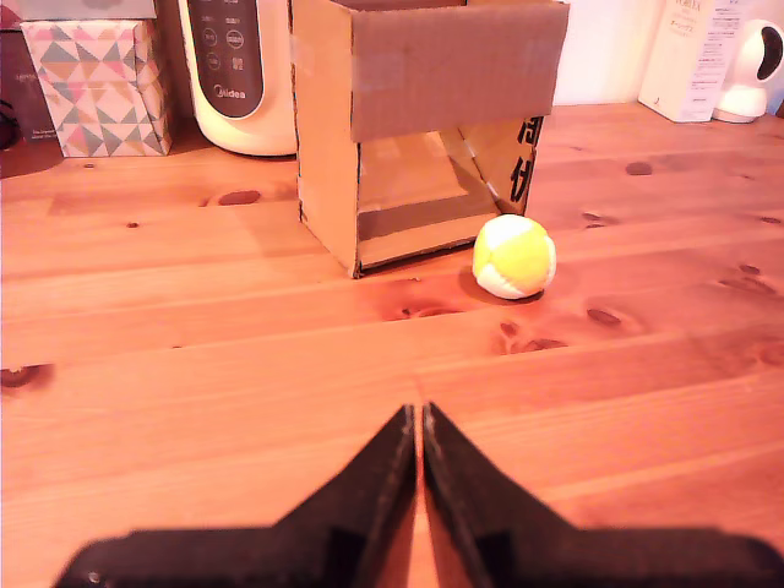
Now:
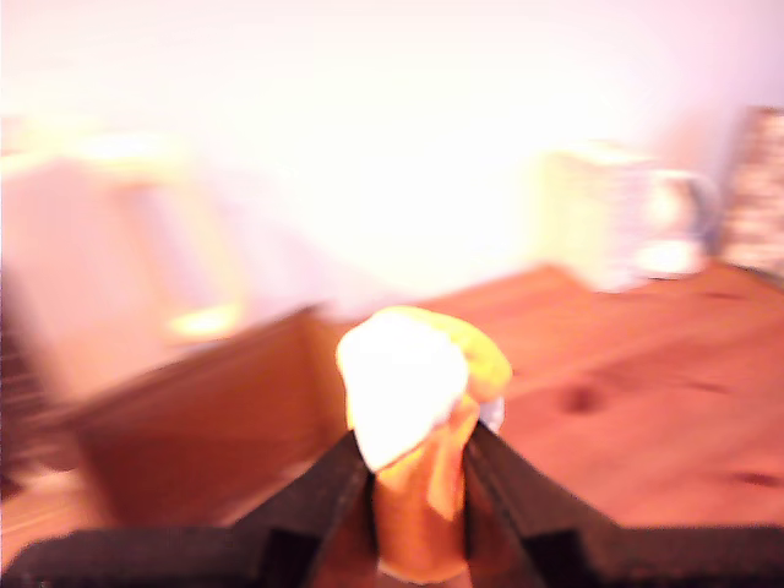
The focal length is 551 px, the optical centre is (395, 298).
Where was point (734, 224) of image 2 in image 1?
out of view
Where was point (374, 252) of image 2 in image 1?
hidden
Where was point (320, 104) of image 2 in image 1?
out of view
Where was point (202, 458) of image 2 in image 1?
hidden
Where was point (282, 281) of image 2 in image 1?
hidden
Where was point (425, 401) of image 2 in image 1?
out of view
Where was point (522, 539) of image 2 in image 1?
on the gripper
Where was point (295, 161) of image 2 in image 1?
out of view
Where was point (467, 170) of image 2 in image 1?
out of view
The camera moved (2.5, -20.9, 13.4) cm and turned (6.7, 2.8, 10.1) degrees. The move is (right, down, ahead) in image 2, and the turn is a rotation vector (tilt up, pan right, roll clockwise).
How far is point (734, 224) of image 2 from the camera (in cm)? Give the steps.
Match in image 1: out of view, so can't triangulate
Depth ~ 69.0 cm
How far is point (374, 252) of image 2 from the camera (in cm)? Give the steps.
Match in image 1: hidden, so can't triangulate
Depth ~ 60.8 cm
